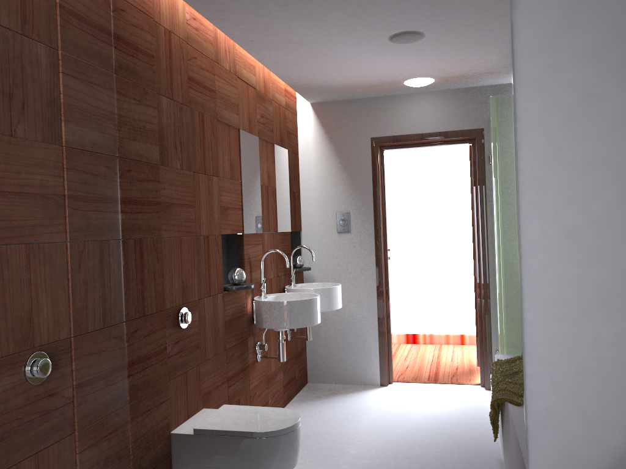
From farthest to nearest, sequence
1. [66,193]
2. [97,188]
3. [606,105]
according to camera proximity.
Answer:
[97,188], [66,193], [606,105]

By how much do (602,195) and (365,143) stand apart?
0.75m

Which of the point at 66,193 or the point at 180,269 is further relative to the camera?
the point at 180,269

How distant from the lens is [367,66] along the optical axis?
183cm

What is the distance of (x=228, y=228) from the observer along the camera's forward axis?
1.97 metres

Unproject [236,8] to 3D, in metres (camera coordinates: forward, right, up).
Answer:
(1.95, -0.28, 0.81)

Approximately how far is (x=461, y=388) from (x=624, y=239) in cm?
69

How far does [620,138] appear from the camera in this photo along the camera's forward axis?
5.42 ft

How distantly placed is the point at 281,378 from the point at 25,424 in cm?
81

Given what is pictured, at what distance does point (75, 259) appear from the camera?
72.0 inches

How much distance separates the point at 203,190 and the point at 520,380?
1261mm

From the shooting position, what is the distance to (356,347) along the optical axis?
1853mm

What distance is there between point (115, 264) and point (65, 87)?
649mm

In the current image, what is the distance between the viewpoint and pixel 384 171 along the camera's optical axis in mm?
1818

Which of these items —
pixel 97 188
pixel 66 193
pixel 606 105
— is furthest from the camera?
pixel 97 188

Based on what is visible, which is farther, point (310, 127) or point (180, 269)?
point (180, 269)

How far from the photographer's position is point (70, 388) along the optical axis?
1.79 metres

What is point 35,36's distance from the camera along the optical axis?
1698 millimetres

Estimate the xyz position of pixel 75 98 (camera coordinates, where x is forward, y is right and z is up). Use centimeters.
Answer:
(186, -81, 47)

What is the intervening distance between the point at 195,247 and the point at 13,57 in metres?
0.83

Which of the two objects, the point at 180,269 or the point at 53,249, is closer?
the point at 53,249

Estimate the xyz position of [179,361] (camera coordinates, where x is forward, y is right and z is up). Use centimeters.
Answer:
(203, -50, -48)

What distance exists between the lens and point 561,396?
1.71 meters
